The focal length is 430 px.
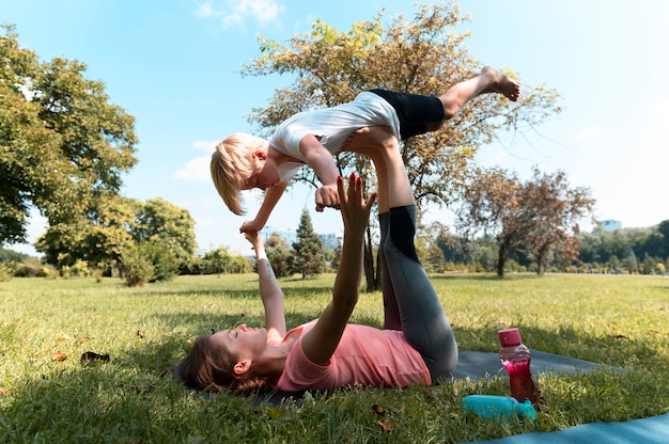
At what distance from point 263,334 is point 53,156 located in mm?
16104

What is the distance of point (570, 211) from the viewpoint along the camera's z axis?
2302 centimetres

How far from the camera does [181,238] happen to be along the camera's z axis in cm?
4047

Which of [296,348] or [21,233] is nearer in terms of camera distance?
[296,348]

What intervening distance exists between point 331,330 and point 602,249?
71910 millimetres

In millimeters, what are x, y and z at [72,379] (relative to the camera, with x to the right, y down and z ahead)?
(-1299, 780, 2121)

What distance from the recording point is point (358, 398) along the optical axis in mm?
1886

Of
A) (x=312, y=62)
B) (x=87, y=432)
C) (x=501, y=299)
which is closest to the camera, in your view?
(x=87, y=432)

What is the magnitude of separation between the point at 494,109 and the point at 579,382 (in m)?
10.4

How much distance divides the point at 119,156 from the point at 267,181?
20.4 m

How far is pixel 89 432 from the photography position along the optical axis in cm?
150

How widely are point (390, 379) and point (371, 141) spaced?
1400mm

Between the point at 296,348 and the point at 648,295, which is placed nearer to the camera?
the point at 296,348

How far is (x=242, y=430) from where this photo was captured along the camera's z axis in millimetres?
1589

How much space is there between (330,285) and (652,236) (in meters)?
61.2

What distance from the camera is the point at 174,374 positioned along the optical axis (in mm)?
2467

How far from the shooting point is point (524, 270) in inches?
1531

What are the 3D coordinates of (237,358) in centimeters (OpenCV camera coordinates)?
(-46, 64, 202)

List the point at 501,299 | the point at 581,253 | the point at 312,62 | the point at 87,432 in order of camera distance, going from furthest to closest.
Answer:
the point at 581,253, the point at 312,62, the point at 501,299, the point at 87,432

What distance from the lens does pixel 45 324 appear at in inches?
160

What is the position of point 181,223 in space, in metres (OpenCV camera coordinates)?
(-14.77, 0.15, 41.28)

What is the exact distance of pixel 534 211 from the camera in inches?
886

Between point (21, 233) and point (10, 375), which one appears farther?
point (21, 233)
